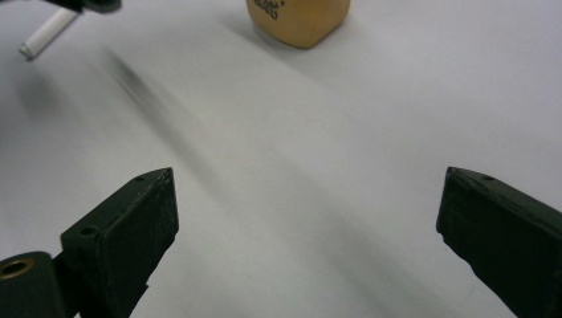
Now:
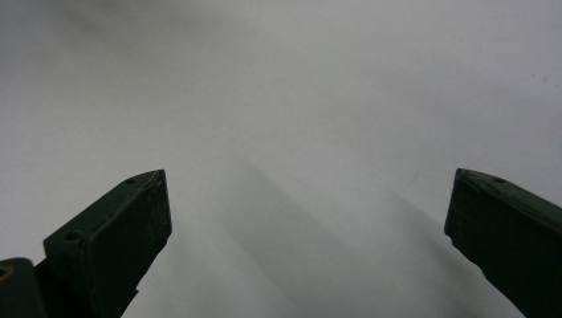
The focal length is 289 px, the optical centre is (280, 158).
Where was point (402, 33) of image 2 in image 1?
[448, 135]
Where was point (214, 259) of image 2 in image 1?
out of view
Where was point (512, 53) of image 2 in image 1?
[552, 165]
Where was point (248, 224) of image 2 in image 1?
out of view
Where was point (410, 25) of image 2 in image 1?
[455, 127]
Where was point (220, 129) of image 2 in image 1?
[286, 226]
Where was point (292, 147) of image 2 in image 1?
[355, 251]
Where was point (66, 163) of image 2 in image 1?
hidden
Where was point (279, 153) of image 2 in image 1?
[343, 255]
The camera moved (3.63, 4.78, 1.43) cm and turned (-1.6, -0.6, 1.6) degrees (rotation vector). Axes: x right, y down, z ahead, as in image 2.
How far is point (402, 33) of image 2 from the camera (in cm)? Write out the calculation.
Match in image 1: (448, 135)
Lens distortion: small
Without the rotation = (448, 135) rotated by (1.6, 0.6, -1.6) degrees = (452, 122)
Disparity in y = 122 - 33 = 89 px
Pixels from centre = 122 - 158 = -36 px
Depth = (focal length × move down - pixels from centre × move ahead) / disparity = (289 × 4.78 - (-36) × 1.43) / 89 = (1381.42 - (-51.48)) / 89 = 1432.9 / 89 = 16.1 cm
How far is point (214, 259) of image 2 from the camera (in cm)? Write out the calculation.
Match in image 1: out of view, so can't triangulate
Depth by eye ≈ 11.7 cm
